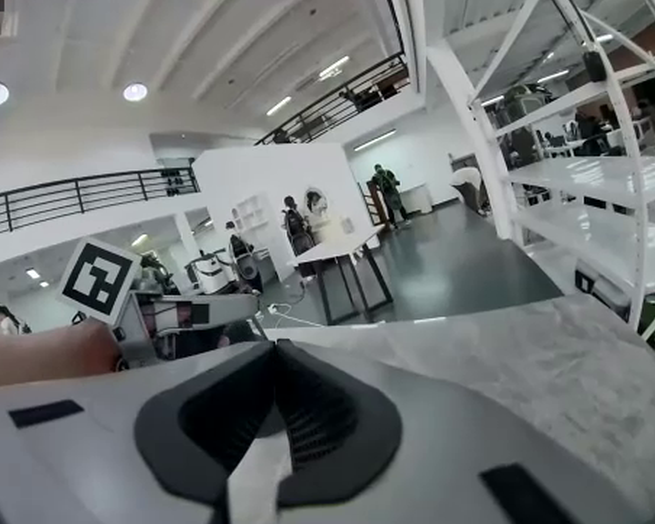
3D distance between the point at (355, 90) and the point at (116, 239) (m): 7.08
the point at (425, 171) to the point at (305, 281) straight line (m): 4.14
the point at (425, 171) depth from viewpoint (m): 5.21
